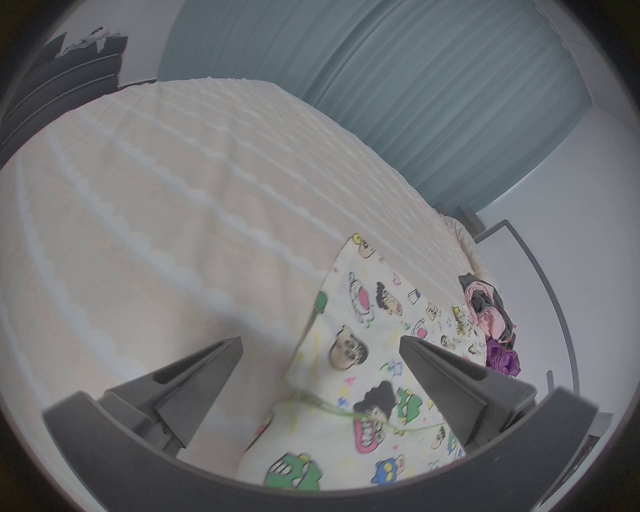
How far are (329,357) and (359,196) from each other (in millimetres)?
341

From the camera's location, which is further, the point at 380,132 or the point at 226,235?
the point at 380,132

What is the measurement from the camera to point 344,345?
155 mm

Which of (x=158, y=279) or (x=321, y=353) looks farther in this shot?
(x=321, y=353)

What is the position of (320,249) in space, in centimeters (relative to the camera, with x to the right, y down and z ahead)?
(0.2, -0.8, 21.4)

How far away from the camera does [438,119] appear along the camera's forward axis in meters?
0.860

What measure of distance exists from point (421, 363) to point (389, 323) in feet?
0.532

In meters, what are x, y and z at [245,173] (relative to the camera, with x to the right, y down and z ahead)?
(-0.099, -0.113, 0.212)

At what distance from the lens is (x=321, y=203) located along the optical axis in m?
0.271

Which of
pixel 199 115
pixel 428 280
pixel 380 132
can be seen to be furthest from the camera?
pixel 380 132

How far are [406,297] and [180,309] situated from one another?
29.7 centimetres

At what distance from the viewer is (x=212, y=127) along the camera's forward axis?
226 mm

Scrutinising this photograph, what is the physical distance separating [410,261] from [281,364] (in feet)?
1.108

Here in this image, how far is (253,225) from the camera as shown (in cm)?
17.7

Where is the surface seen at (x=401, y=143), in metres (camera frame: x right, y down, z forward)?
(0.607, -0.827, 1.057)

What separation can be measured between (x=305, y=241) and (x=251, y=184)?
10.4 centimetres

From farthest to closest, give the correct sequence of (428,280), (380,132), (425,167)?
1. (425,167)
2. (380,132)
3. (428,280)

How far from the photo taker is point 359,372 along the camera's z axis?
14.5 cm

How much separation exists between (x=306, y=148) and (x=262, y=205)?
0.841 ft

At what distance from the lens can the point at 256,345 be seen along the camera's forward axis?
120mm

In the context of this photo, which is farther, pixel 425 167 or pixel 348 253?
pixel 425 167

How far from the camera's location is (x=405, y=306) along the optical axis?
0.253m

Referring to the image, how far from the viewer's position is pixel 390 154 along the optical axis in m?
1.130
